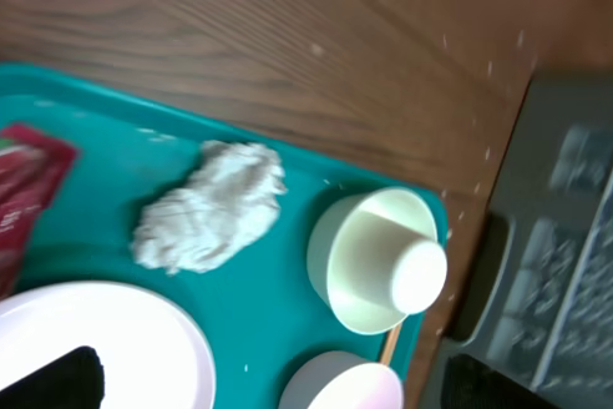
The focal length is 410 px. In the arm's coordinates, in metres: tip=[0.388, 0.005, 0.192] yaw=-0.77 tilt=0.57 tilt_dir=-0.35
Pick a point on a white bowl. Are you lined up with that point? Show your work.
White bowl: at (340, 404)
Going straight down, the gripper lands at: (119, 215)
Offset right in the picture ≈ 0.191 m
Offset up in the picture ≈ -0.208 m
Picture right, in the arm's axes = (cos(yaw), sin(yaw)) = (cos(-0.77), sin(-0.77)) = (0.718, -0.696)
Picture up, in the arm's axes = (-sin(yaw), cos(yaw)) = (0.696, 0.718)
Move = offset right * picture right + offset up * picture up = 0.191 * (0.718, -0.696) + (-0.208) * (0.696, 0.718) = (-0.008, -0.282) m
Goal = tip + move = (0.388, 0.005) + (-0.008, -0.282) = (0.380, -0.277) m
Length of the move = sqrt((-0.008)^2 + (-0.282)^2) = 0.282 m
Lined up (within 0.02 m)? 0.282 >= 0.02, so no
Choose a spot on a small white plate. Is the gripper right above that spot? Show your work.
Small white plate: at (111, 317)
Going straight down, the gripper lands at: (119, 215)
Offset right in the picture ≈ -0.011 m
Offset up in the picture ≈ -0.068 m
Picture right, in the arm's axes = (cos(yaw), sin(yaw)) = (cos(-0.77), sin(-0.77)) = (0.718, -0.696)
Picture up, in the arm's axes = (-sin(yaw), cos(yaw)) = (0.696, 0.718)
Move = offset right * picture right + offset up * picture up = -0.011 * (0.718, -0.696) + (-0.068) * (0.696, 0.718) = (-0.055, -0.041) m
Goal = tip + move = (0.388, 0.005) + (-0.055, -0.041) = (0.333, -0.036) m
Length of the move = sqrt((-0.055)^2 + (-0.041)^2) = 0.069 m
Lined up (within 0.02 m)? 0.069 >= 0.02, so no
